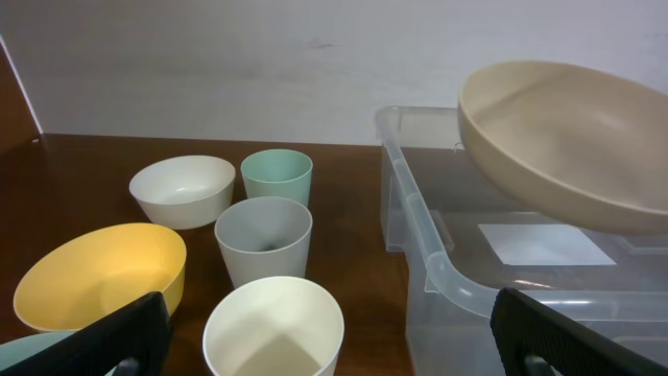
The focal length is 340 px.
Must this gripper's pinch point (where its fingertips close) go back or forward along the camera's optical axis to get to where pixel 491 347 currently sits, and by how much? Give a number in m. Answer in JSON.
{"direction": "forward", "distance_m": 0.067}

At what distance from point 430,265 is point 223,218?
18.1 cm

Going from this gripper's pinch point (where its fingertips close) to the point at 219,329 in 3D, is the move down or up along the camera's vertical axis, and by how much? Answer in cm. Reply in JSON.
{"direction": "down", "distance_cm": 4.9}

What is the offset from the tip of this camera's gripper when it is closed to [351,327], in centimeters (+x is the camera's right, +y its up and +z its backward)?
(1.4, -8.5, -19.5)

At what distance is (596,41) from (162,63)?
0.715m

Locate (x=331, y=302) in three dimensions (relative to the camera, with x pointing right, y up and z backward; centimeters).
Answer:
(-0.3, -7.1, -21.1)

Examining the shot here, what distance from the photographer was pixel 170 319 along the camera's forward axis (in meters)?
0.291

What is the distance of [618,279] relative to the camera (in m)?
0.342

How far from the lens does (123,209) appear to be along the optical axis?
1.422ft

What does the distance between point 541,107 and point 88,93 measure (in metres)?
0.708

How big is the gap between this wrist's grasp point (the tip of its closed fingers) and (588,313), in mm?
110

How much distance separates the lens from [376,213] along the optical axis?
441 mm

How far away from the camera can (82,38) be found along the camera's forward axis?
0.561 m

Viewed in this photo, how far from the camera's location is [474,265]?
0.354 m

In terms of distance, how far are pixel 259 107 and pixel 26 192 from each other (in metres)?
0.358

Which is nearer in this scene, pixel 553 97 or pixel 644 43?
pixel 553 97

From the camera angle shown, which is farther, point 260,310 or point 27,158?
point 27,158

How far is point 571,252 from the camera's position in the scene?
0.377m

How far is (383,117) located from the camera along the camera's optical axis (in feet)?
1.188

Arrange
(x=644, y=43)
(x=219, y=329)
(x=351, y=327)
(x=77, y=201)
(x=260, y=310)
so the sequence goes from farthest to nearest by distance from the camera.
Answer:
(x=644, y=43) → (x=77, y=201) → (x=351, y=327) → (x=260, y=310) → (x=219, y=329)

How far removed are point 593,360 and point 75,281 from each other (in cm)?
36.8

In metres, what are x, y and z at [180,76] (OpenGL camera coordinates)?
(-0.270, 0.195, -0.585)

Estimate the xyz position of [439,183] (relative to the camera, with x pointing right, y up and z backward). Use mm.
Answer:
(129, 7, -418)

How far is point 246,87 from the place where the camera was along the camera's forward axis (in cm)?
59.0

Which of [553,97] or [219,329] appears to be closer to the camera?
[219,329]

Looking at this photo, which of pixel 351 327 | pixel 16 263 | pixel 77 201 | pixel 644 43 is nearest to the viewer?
pixel 351 327

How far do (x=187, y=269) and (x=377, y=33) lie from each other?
1.454ft
